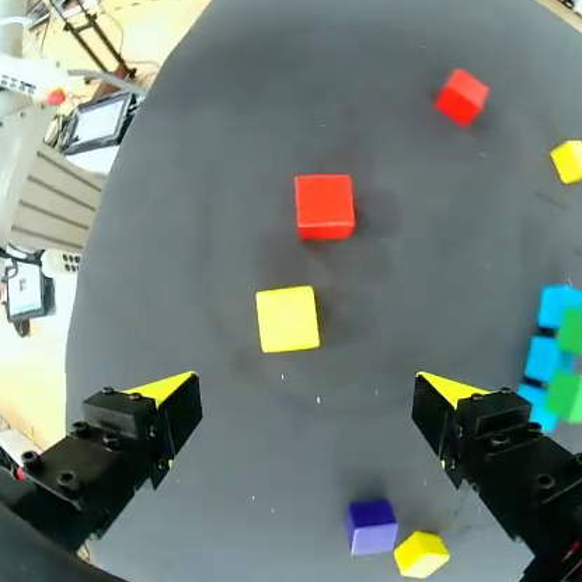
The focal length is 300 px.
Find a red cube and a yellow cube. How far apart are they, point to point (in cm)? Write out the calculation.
Red cube: at (326, 209), depth ≈ 15.4 cm
Yellow cube: at (288, 317), depth ≈ 14.6 cm
Difference in the image plane ≈ 5.9 cm
Depth difference = 15.4 - 14.6 = 0.8 cm
Distance = √(difference in the image plane² + depth difference²) = √(5.9² + 0.8²) = 6.0 cm
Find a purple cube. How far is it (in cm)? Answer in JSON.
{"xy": [372, 525], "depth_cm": 14.0}
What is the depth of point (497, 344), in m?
0.178
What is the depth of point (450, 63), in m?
0.204
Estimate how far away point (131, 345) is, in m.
0.172
